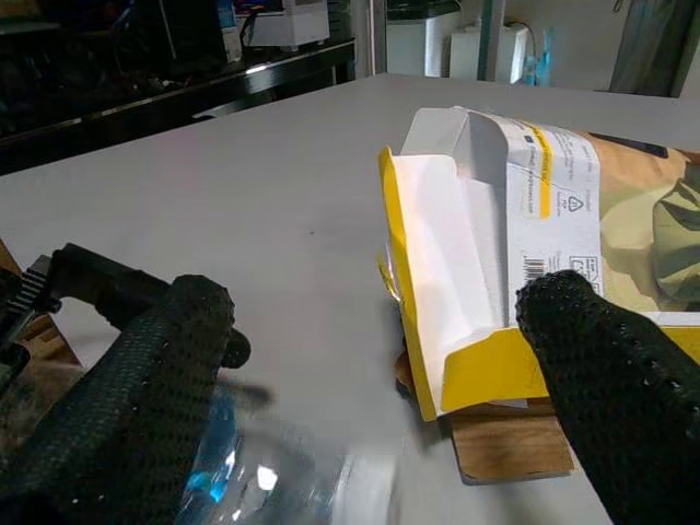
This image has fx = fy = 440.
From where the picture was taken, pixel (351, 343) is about 21.3 centimetres away.
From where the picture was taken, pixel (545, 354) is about 8.9 centimetres away.
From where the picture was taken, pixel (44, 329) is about 23.1 centimetres away.
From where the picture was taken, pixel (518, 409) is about 17.0 centimetres away.
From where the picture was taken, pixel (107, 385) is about 6.1 centimetres away.
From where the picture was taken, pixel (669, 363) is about 6.2 centimetres away.
